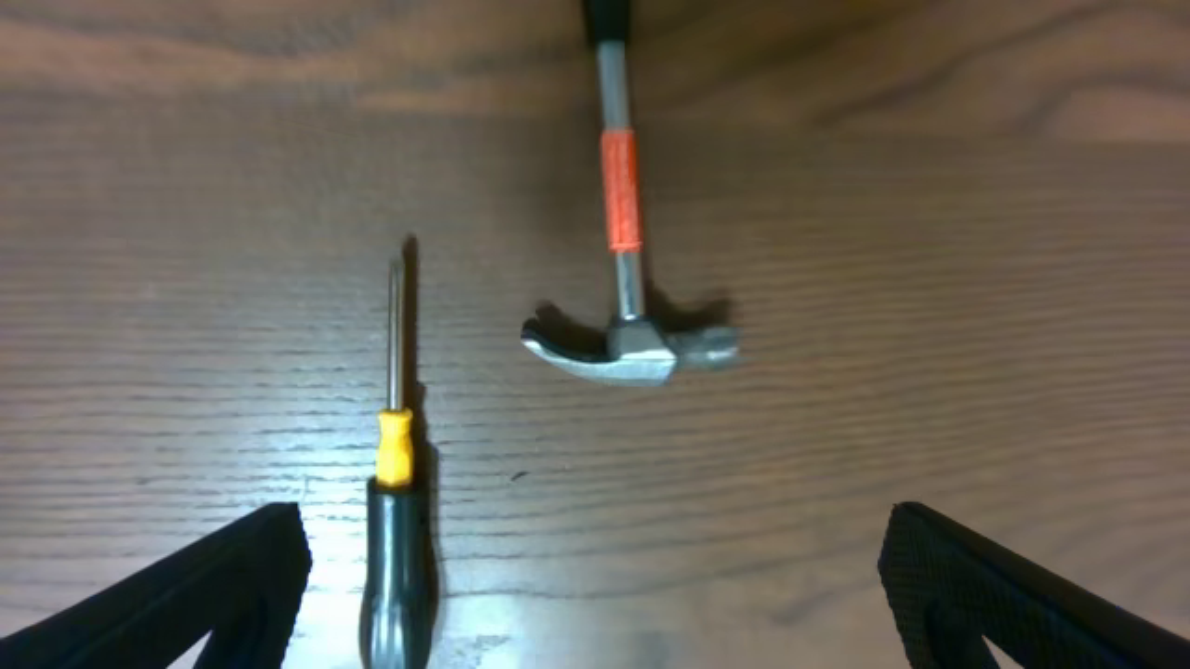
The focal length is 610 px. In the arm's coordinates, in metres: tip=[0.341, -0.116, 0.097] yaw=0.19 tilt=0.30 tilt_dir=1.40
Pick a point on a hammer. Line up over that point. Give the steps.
Hammer: pixel (646, 352)
Going straight down, the gripper lands at: (556, 390)
Error right in the picture ≈ 0.027 m
Error up in the picture ≈ 0.015 m
Picture right, in the arm's axes = (cos(yaw), sin(yaw)) = (cos(0.19), sin(0.19)) = (0.982, 0.189)
Picture up, in the arm's axes = (-sin(yaw), cos(yaw)) = (-0.189, 0.982)
Move = error right × picture right + error up × picture up = 0.027 × (0.982, 0.189) + 0.015 × (-0.189, 0.982) = (0.024, 0.020) m
New position = tip + move = (0.341, -0.116) + (0.024, 0.020) = (0.365, -0.096) m
Distance to move = √(0.024² + 0.020²) = 0.031 m
Lined up before moving (within 0.02 m)? 0.031 ≥ 0.02, so no
